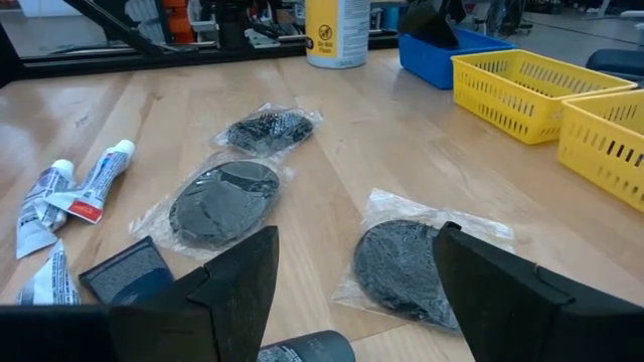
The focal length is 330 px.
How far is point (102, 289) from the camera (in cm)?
18.9
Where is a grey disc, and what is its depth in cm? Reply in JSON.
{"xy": [222, 205], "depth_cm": 25.4}
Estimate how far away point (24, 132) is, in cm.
37.5
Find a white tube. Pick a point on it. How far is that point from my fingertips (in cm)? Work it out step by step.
Where the fingertips would meet: pixel (354, 240), depth ≈ 10.9 cm
White tube: pixel (43, 217), depth ≈ 23.4 cm
Ahead = object depth - fingertip depth = 23.4 - 10.9 = 12.5 cm
Right of the fingertips ≈ -20.9 cm
Down from the fingertips ≈ 0.6 cm
Distance = √(ahead² + right² + down²) = √(12.5² + (-20.9)² + 0.6²) = 24.4 cm
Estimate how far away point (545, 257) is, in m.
0.210
